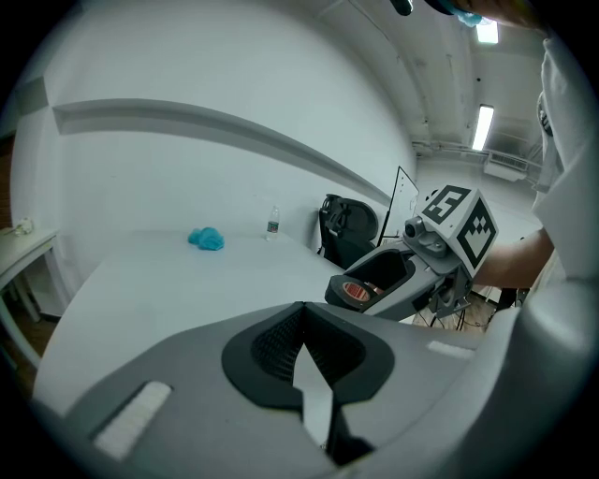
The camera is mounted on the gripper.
Which is closer to the camera if you compare the spot at (313, 156) and the spot at (308, 244)? the spot at (313, 156)
Compute the norm of the vector from the spot at (330, 134) to the spot at (227, 235). about 121.0 centimetres
Is the spot at (227, 235) or the spot at (420, 231) the nearer one? the spot at (420, 231)
What's nearer the camera in this picture, the spot at (330, 134) or the spot at (203, 224)? the spot at (203, 224)
